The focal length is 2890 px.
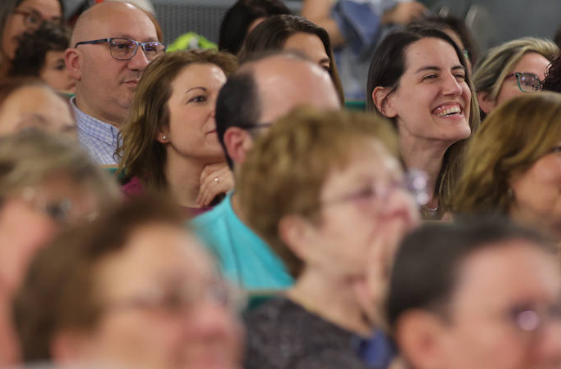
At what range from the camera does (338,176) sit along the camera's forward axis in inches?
164

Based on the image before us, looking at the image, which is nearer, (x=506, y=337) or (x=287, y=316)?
(x=506, y=337)

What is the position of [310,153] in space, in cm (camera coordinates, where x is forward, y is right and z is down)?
(421, 4, -5)

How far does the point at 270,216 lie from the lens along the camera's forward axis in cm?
433

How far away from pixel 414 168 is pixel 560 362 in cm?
464

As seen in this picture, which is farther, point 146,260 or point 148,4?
point 148,4

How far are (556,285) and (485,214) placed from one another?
99.2 inches

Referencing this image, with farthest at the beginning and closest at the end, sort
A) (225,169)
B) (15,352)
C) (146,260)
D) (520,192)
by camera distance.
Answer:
(225,169) > (520,192) > (15,352) > (146,260)

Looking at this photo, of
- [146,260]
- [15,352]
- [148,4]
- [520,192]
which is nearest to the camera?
[146,260]

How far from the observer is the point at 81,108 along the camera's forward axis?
28.0ft

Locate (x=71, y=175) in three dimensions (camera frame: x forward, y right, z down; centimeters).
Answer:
(356, -26, -1)

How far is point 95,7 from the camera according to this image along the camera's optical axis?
28.3ft

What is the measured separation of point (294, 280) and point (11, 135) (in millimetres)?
1109

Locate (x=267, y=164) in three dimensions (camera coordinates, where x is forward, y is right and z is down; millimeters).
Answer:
(4323, -20, -31)

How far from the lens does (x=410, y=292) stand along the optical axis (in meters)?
3.09

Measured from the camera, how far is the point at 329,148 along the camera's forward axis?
419 centimetres

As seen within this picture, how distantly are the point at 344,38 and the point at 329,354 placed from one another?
768 centimetres

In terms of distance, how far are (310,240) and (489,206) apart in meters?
1.47

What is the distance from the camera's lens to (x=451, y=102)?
741 centimetres

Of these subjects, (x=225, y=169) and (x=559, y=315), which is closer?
(x=559, y=315)

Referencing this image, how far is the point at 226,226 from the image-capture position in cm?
519

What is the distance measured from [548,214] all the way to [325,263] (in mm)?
1501

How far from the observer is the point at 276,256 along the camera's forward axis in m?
4.83
